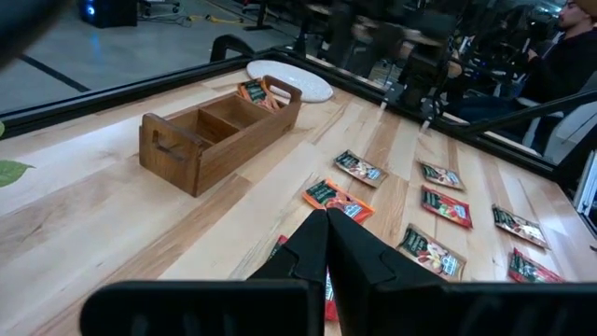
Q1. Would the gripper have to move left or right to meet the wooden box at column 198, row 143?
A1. left

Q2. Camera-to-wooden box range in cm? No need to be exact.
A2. ~28 centimetres

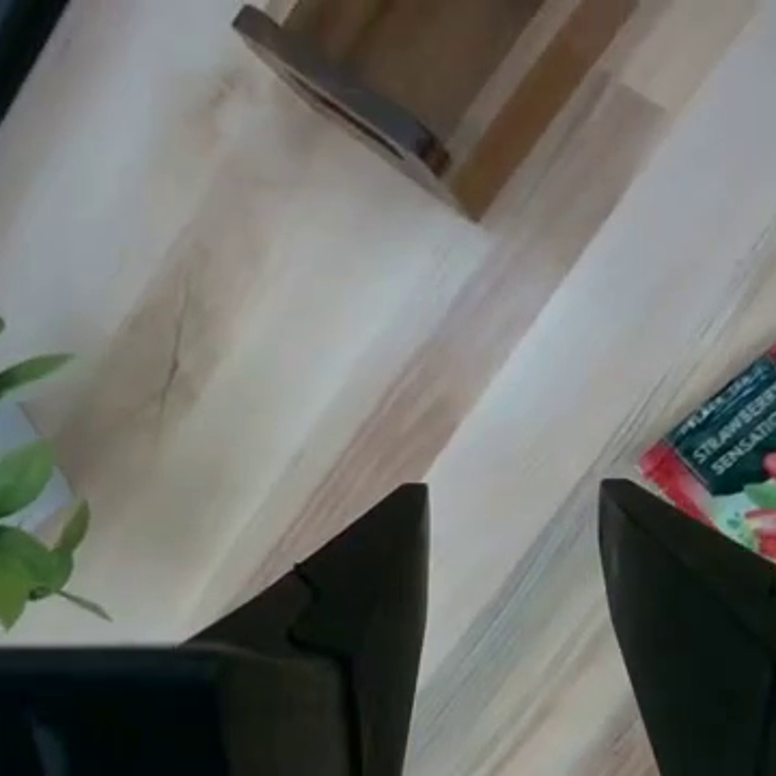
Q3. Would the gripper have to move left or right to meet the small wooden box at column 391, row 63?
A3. left

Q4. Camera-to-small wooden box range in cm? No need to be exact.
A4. ~24 centimetres

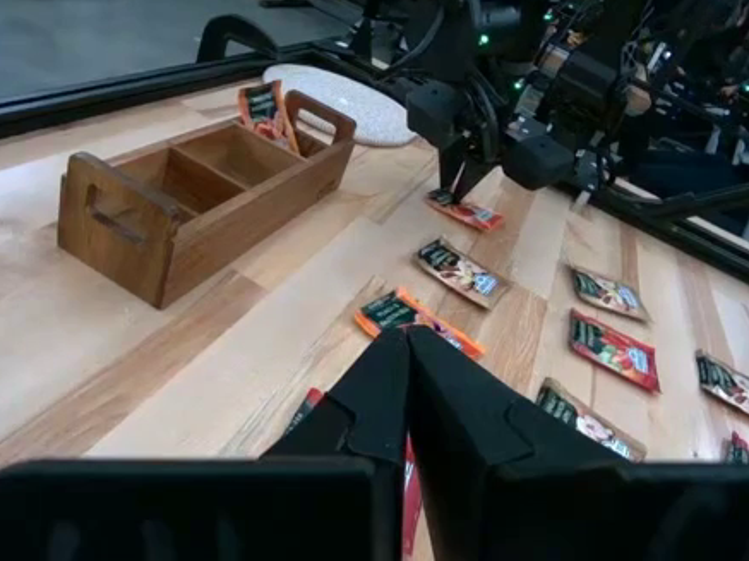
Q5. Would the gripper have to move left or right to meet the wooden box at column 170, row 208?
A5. left

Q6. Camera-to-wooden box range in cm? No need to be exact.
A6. ~28 centimetres

